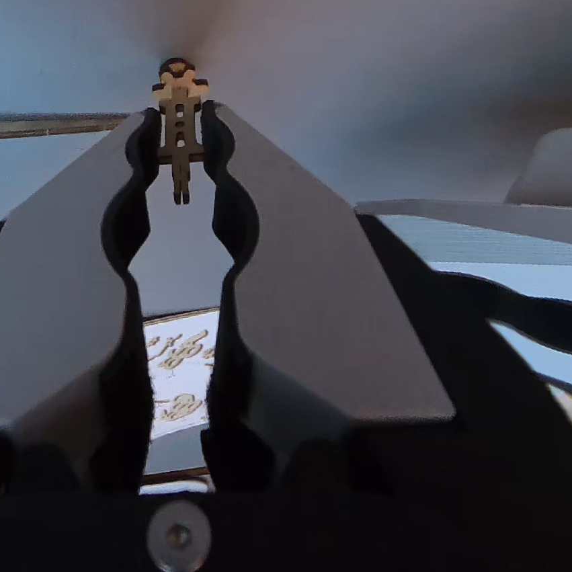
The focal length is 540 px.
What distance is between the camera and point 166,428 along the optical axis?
0.372 meters

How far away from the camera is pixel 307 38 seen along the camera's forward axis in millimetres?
157

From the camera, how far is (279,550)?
0.057 metres

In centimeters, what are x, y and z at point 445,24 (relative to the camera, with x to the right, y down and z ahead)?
(4.9, -8.5, 16.9)

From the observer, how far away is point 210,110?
12.2cm

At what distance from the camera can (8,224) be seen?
0.086 m

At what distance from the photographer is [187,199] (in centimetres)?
13.2

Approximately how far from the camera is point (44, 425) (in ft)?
0.216

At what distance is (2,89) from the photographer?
0.451ft

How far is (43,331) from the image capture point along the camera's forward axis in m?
0.073
